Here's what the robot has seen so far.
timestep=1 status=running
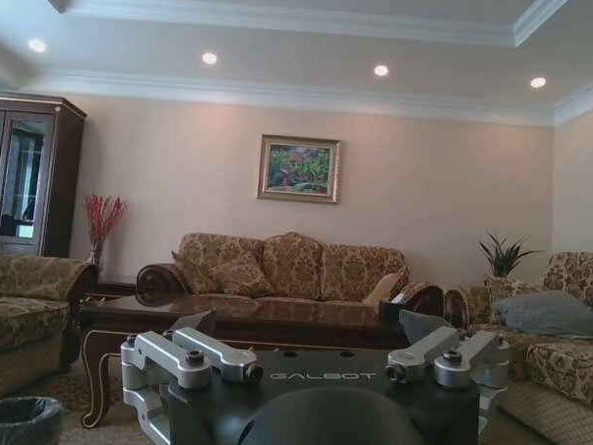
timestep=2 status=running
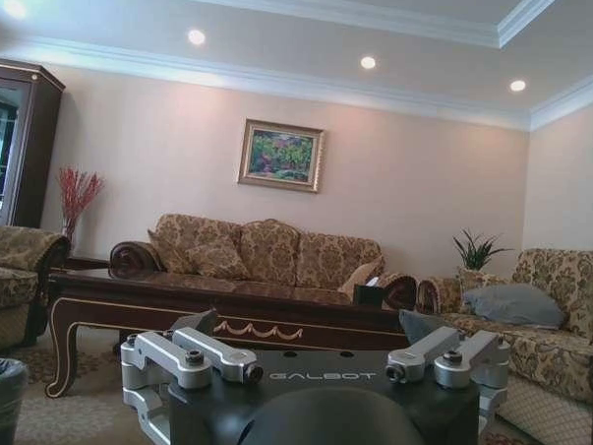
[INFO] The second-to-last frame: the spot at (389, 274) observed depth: 3.19 metres
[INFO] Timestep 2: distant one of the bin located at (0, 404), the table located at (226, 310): the table
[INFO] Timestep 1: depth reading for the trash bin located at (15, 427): 1.03 metres
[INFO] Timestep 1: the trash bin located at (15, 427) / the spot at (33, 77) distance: 3.99 metres
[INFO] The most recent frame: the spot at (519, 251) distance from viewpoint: 3.90 metres
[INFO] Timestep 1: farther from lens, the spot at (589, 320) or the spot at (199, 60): the spot at (199, 60)
